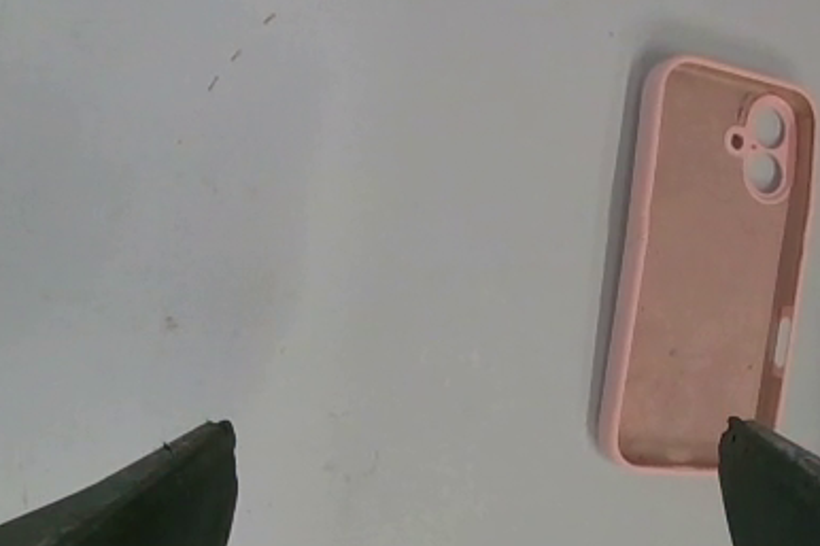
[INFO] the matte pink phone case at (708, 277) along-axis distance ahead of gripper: 13.3cm
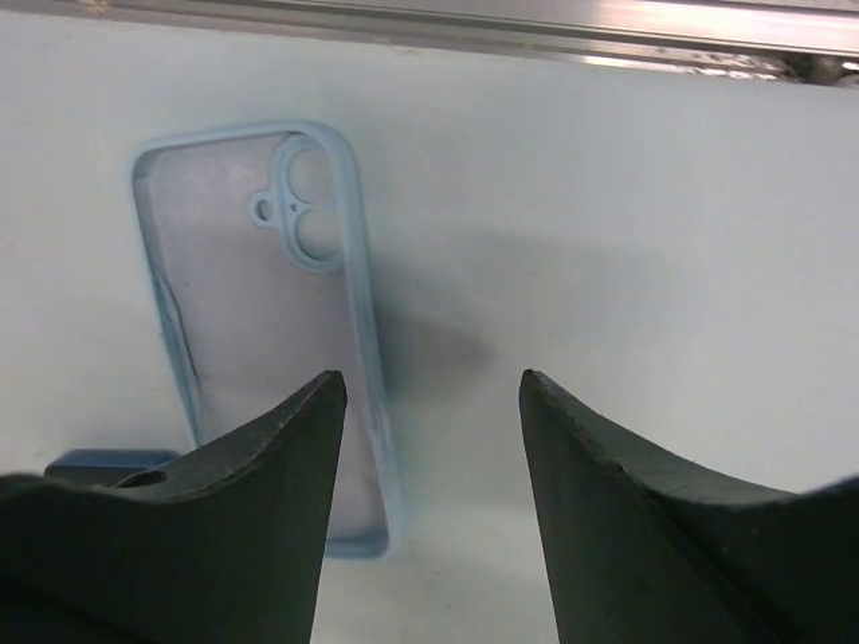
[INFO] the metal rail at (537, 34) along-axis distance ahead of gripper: 7.9cm
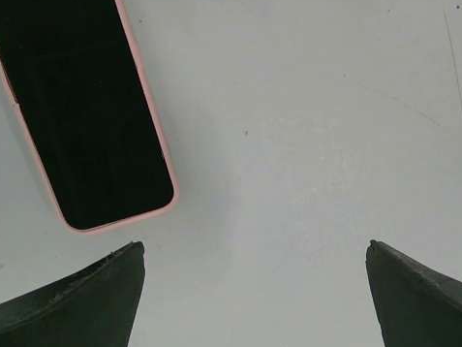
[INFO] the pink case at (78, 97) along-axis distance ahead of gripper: 10.4cm
